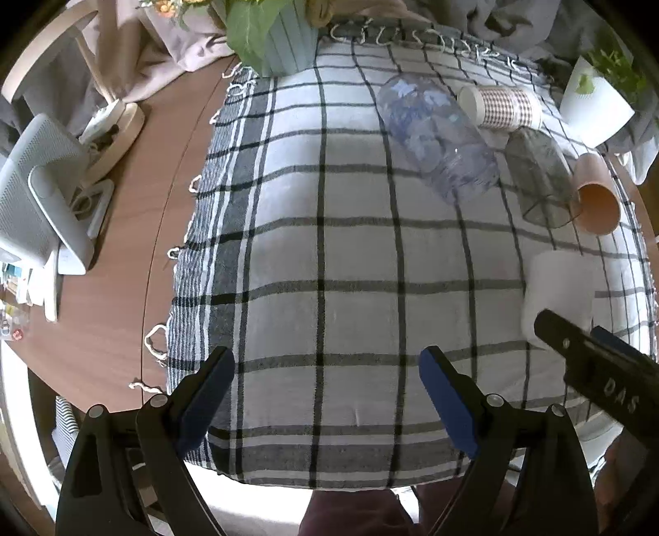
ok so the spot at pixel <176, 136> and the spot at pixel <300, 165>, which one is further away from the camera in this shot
The spot at pixel <176, 136>, by depth.

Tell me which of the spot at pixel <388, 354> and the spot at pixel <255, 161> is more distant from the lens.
The spot at pixel <255, 161>, I'd say.

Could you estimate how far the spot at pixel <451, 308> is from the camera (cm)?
The camera is 17.6 centimetres from the spot at pixel <451, 308>.

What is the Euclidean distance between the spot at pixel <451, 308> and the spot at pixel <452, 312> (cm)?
My estimate is 0.3 centimetres.

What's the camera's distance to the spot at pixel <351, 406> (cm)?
Estimated at 16.4 centimetres.

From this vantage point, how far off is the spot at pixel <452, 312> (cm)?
Around 17.5 centimetres.

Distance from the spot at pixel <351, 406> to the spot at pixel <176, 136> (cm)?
Best guess: 37.3 centimetres.

